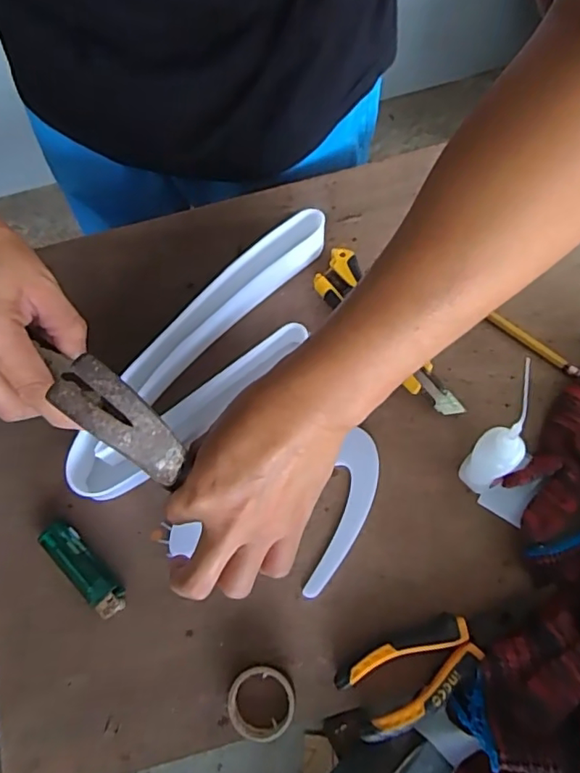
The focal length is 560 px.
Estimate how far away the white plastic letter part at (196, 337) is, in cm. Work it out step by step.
Endpoints: (302, 210), (80, 496)
True size ≈ 28.4 cm
Apparent size = √((302 - 80)² + (496 - 210)²) = 362 px
Depth = focal length · true size / apparent size = 560 · 28.4 / 362 = 43.9 cm
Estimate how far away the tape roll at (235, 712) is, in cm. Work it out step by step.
Endpoints: (260, 665), (260, 743)
True size ≈ 5.2 cm
Apparent size = 743 - 665 = 78 px
Depth = focal length · true size / apparent size = 560 · 5.2 / 78 = 37.3 cm
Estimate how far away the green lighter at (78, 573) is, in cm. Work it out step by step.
Endpoints: (48, 526), (119, 612)
True size ≈ 8.2 cm
Apparent size = √((119 - 48)² + (612 - 526)²) = 112 px
Depth = focal length · true size / apparent size = 560 · 8.2 / 112 = 41.0 cm
